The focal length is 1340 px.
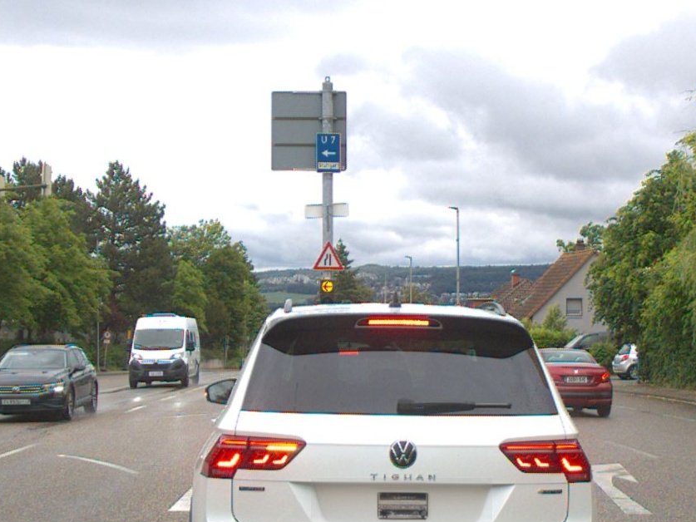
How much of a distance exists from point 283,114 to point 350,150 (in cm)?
204

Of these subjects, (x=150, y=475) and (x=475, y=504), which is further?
(x=150, y=475)

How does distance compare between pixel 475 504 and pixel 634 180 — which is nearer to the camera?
pixel 475 504

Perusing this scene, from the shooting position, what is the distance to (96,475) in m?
15.3

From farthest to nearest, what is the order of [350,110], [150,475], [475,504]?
[350,110] > [150,475] > [475,504]

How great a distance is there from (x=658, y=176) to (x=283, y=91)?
741 inches

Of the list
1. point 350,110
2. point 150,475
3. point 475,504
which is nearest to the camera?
point 475,504

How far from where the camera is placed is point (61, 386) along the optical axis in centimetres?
2702

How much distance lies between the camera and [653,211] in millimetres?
47675

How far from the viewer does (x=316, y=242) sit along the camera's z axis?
116 ft

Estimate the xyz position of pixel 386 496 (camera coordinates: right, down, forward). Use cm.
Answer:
(15, 89, 530)

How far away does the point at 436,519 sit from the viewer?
5453 millimetres

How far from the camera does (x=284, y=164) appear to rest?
35.9m

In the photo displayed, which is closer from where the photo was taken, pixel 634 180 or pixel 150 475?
pixel 150 475

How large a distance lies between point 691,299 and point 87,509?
30984mm

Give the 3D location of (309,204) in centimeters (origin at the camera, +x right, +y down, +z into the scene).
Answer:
(-101, -143, 3580)

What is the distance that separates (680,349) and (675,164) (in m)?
6.30

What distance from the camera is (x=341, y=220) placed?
117 feet

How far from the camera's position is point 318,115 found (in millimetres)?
35892

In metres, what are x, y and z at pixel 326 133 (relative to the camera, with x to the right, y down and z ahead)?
(-0.56, -3.19, 35.64)

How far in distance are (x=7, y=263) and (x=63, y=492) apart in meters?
53.8

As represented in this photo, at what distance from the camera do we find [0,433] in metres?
23.4

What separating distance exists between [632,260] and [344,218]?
52.1 feet
